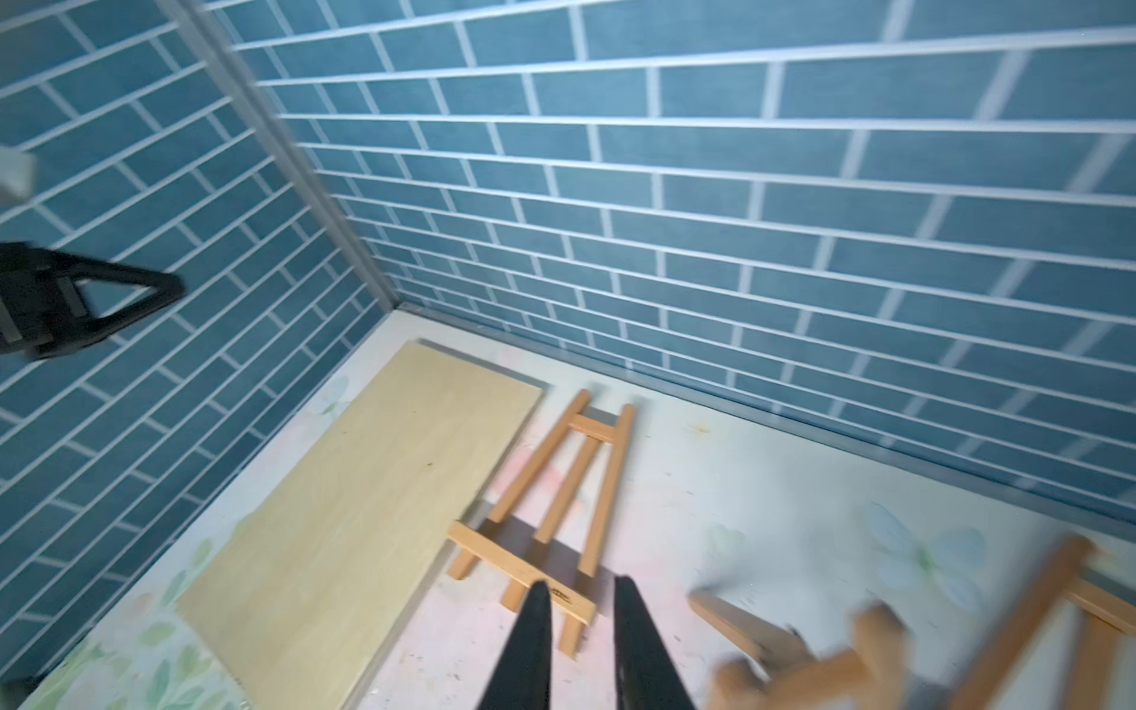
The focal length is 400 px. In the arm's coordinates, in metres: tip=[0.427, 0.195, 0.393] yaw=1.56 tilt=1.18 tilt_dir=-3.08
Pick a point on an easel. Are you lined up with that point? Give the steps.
Easel: pixel (574, 600)
Spot straight below the gripper: (646, 702)
Gap right in the picture ≈ -0.062 m
Gap up in the picture ≈ 0.073 m
Picture right, in the arm's axes = (cos(yaw), sin(yaw)) = (cos(1.56), sin(1.56)) = (0.011, 1.000)
Picture up, in the arm's axes = (-sin(yaw), cos(yaw)) = (-1.000, 0.011)
Move = gap right · picture right + gap up · picture up = -0.062 · (0.011, 1.000) + 0.073 · (-1.000, 0.011) = (-0.074, -0.061) m
Target = tip + move = (0.427, 0.195) + (-0.074, -0.061) = (0.353, 0.134) m
Distance to move = √((-0.074)² + (-0.061)²) = 0.096 m
Lined up (within 0.02 m)? 0.096 ≥ 0.02, so no
